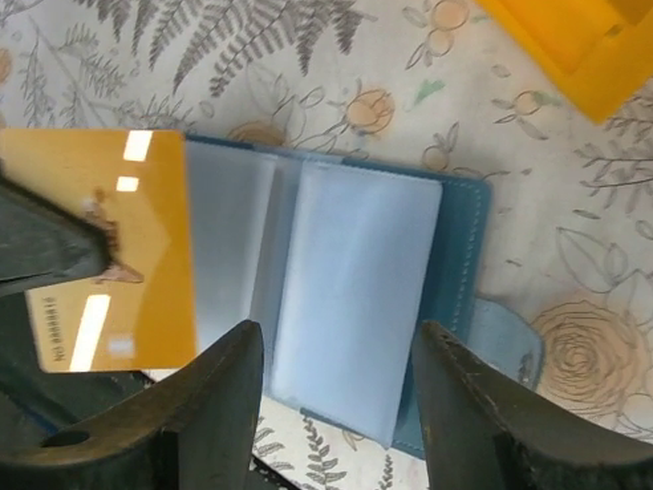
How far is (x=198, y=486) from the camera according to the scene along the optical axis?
8.0 cm

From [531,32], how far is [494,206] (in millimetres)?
61

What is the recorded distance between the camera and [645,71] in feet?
0.455

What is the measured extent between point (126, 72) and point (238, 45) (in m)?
0.064

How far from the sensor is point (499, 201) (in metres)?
0.201

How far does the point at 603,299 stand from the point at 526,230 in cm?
3.4

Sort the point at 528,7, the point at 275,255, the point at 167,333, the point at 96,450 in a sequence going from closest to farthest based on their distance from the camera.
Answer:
the point at 96,450
the point at 528,7
the point at 167,333
the point at 275,255

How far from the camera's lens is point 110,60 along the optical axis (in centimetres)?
27.9

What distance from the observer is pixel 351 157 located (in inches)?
8.85

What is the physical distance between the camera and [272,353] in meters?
0.233

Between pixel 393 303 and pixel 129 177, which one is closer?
pixel 129 177

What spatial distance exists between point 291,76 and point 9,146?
109mm

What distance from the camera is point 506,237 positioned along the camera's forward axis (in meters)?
0.200

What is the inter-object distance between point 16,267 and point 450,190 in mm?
143

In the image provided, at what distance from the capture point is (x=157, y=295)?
193mm

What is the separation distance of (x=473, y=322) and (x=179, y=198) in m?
0.110

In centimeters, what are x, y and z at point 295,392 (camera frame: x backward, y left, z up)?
(-22.9, 1.2, -5.9)

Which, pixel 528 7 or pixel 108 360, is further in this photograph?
pixel 108 360

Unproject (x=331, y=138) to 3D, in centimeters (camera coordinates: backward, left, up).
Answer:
(-22.9, -0.2, 4.2)

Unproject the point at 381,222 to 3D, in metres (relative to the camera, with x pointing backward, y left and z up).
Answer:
(-0.208, -0.020, 0.008)

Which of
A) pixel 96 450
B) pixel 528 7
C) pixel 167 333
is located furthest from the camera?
pixel 167 333

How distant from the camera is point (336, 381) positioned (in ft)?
0.720

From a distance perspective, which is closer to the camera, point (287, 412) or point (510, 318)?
point (510, 318)
